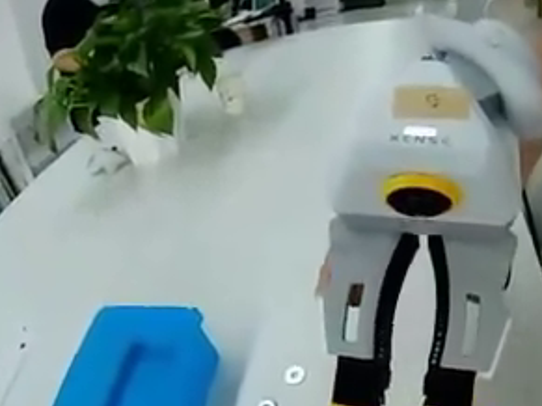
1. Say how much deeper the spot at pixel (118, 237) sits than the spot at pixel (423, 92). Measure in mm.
approx. 442 millimetres
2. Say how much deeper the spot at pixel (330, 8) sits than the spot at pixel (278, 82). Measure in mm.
approx. 5294 millimetres
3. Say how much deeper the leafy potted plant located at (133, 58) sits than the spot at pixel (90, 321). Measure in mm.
approx. 162 millimetres
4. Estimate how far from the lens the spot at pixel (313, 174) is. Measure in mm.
approx. 537 millimetres
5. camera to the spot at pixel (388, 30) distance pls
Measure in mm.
approx. 1371 millimetres
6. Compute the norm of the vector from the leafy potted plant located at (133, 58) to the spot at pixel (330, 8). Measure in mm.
approx. 6648 millimetres
